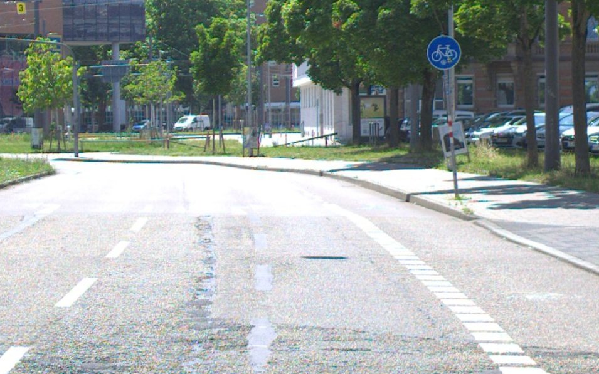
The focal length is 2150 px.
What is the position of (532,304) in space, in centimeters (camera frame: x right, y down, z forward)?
(189, 95, 1744)

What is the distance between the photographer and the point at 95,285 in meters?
18.5

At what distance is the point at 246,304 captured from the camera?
663 inches

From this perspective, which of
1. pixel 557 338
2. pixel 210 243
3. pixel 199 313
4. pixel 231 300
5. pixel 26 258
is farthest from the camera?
pixel 210 243

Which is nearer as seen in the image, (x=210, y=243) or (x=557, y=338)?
(x=557, y=338)

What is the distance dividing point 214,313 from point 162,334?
60.6 inches

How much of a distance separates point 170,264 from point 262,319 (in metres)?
5.58

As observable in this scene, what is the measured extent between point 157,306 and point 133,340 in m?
2.34

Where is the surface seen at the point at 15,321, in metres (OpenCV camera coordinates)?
(-2.04, 0.96, 15.43)

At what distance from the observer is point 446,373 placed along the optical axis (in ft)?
42.1

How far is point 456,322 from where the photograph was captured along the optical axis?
52.0ft

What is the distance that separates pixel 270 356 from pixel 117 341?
1.37 m

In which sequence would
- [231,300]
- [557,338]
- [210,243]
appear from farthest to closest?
1. [210,243]
2. [231,300]
3. [557,338]

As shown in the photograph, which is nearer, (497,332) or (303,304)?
(497,332)

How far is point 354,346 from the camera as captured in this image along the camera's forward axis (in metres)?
14.2

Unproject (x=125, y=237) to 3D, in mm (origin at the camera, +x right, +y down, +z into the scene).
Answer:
(-2051, 595, 25378)

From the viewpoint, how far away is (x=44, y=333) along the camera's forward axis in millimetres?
14568

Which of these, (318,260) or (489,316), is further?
(318,260)

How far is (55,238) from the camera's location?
82.9 ft

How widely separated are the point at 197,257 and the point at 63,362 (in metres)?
9.05

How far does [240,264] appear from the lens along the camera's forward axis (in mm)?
21373

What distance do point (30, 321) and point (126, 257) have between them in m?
6.57

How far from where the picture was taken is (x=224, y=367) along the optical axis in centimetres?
1301
